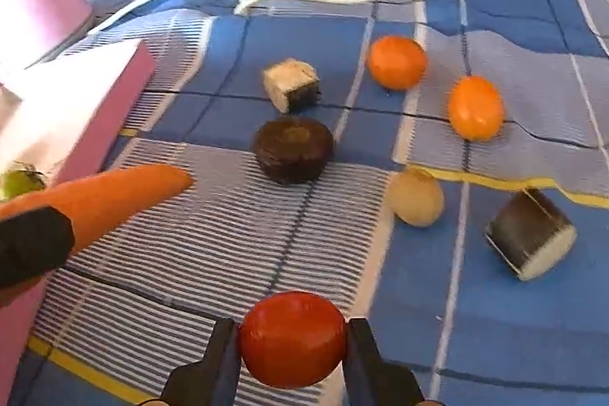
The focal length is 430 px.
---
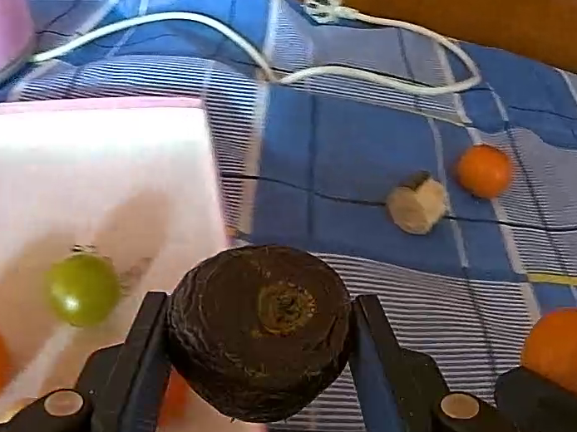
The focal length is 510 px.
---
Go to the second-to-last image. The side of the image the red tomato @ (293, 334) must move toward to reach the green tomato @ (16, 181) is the left.
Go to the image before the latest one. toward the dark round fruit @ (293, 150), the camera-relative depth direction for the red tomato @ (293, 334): farther
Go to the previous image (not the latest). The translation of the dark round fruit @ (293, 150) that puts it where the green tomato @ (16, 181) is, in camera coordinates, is 17.0 cm to the left, 1.3 cm down and 0.2 cm forward.
